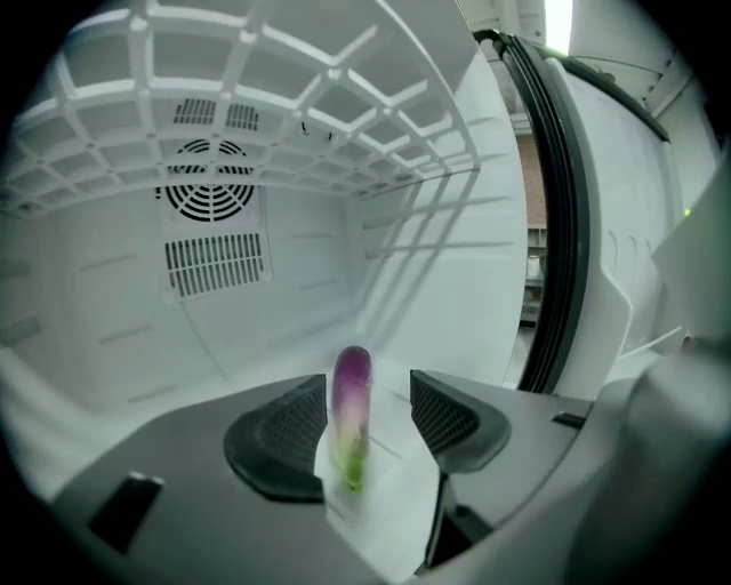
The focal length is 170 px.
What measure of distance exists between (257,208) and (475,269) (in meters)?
0.225

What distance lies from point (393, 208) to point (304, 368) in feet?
0.747

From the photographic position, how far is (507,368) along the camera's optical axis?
0.145m

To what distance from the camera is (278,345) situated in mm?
178

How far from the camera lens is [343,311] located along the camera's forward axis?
246 mm

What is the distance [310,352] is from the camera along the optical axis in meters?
0.210

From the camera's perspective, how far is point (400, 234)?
0.195 m

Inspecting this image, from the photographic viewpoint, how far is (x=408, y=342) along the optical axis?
0.735ft

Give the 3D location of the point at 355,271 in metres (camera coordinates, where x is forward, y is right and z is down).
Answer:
(0.244, -0.017, -0.027)

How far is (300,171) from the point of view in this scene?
16.7cm

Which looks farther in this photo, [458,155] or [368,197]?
[368,197]

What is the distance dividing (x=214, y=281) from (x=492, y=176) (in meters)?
0.270

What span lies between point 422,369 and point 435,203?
205 millimetres

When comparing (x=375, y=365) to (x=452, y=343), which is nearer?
(x=452, y=343)

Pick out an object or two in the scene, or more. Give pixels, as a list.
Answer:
- eggplant (351, 402)
- fan vent (207, 193)
- white wire shelf (284, 104)

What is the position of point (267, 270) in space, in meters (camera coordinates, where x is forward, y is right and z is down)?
(0.164, -0.103, -0.020)

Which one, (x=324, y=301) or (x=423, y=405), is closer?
(x=423, y=405)

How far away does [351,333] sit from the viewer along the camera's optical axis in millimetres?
261
